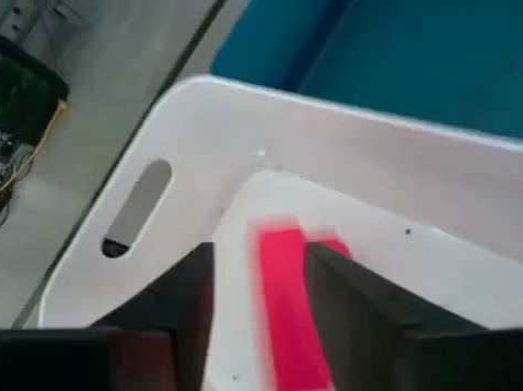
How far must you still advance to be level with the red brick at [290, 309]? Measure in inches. roughly 0.6 in
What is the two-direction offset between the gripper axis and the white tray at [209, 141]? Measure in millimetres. 22 mm left, 21 mm up
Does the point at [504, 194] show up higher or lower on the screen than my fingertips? higher
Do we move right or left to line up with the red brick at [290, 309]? right
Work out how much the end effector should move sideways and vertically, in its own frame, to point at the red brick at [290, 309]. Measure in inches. 0.5 in right, 1.2 in down
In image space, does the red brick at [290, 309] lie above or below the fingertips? below
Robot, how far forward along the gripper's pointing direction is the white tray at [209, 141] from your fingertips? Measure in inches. roughly 3.2 in
